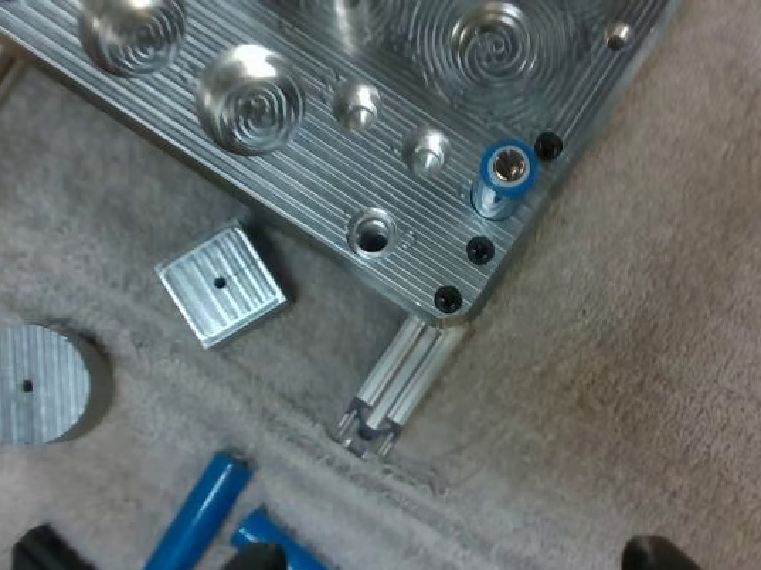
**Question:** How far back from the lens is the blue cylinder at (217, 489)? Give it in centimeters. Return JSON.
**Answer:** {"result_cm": 37}

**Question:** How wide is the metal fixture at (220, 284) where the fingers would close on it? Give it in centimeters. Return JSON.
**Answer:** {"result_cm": 4}

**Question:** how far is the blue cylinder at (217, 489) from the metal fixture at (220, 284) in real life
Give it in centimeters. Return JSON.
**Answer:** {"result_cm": 9}

